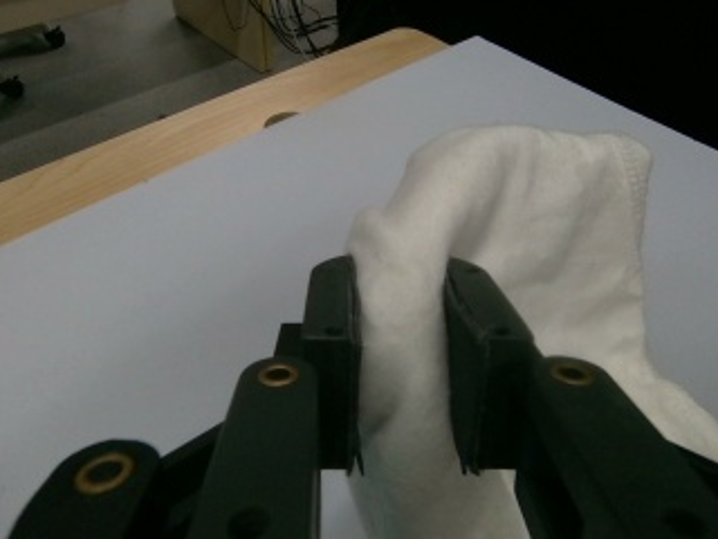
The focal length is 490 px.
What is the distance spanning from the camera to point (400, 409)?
0.09 m

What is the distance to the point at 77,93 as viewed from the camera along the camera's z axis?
1.45 m

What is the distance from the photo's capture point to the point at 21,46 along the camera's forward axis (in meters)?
1.60

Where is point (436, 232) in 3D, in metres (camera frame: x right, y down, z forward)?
(0.016, -0.008, 0.099)

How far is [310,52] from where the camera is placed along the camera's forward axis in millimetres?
1635

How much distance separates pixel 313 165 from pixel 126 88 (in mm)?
1386

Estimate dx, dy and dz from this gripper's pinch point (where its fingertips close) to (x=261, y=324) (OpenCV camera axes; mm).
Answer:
(-64, 26, 170)

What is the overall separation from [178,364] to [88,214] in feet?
0.47

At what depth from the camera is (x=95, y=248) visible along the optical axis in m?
0.31

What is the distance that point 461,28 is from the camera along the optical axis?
3.905 ft

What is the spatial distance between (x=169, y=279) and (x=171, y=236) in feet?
0.12

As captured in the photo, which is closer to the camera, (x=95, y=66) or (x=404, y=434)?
(x=404, y=434)

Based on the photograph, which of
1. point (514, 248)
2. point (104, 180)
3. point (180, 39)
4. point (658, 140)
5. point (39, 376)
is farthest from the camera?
point (180, 39)

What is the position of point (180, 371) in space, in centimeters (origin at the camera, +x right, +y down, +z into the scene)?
(-9.7, 5.5, 26.0)

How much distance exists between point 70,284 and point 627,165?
0.977 feet

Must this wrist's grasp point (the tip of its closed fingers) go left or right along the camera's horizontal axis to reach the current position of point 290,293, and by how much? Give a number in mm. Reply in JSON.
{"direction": "left", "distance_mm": 49}

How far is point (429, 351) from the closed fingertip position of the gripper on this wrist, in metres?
0.03

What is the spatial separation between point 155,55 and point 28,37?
42.3 cm

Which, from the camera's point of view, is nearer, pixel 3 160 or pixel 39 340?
pixel 39 340

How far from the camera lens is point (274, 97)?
0.47 metres

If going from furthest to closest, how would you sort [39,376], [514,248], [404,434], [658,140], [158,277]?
[658,140]
[158,277]
[39,376]
[514,248]
[404,434]

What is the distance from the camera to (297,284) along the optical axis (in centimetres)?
30.4

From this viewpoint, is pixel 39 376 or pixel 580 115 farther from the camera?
pixel 580 115

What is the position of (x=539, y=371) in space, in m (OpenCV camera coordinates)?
(0.026, 0.015, 0.070)

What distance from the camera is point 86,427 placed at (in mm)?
236

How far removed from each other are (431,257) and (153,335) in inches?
8.78

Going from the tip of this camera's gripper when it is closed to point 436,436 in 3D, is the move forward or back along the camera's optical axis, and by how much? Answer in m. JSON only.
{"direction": "back", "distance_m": 0.024}
